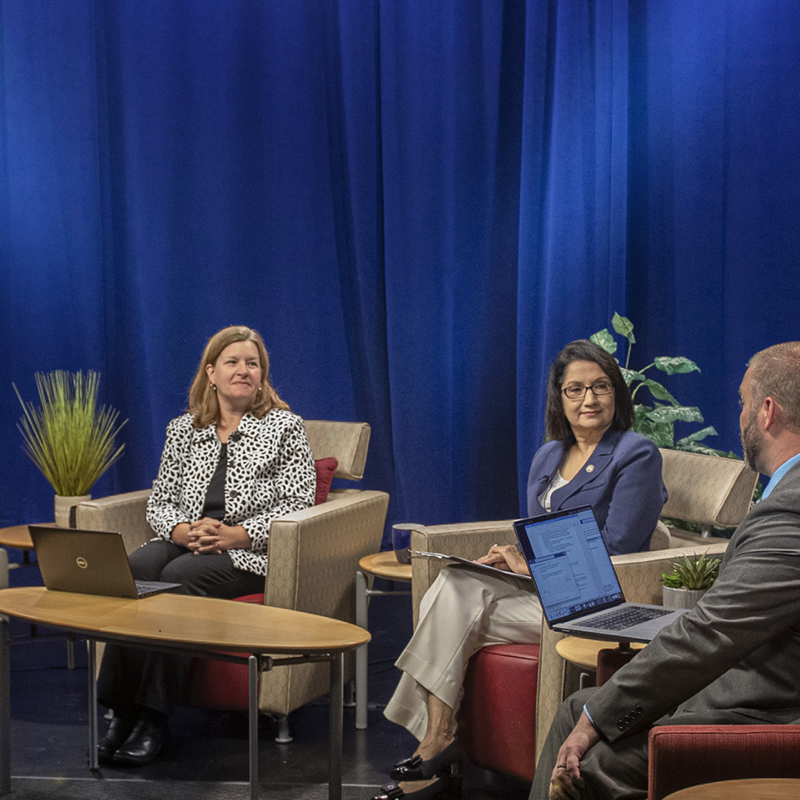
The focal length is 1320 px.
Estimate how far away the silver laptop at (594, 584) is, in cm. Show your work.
Edges: (531, 517), (640, 642)
Real size: about 35.5 cm
Size in pixels = sqrt((640 - 531)^2 + (642 - 517)^2) = 166 px
Depth = focal length * real size / size in pixels = 1320 * 35.5 / 166 = 282.3 cm
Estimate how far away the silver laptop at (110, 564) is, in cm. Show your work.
Edges: (40, 569), (179, 584)
Real size: about 36.2 cm
Size in pixels = sqrt((179 - 40)^2 + (584 - 569)^2) = 140 px
Depth = focal length * real size / size in pixels = 1320 * 36.2 / 140 = 341.3 cm
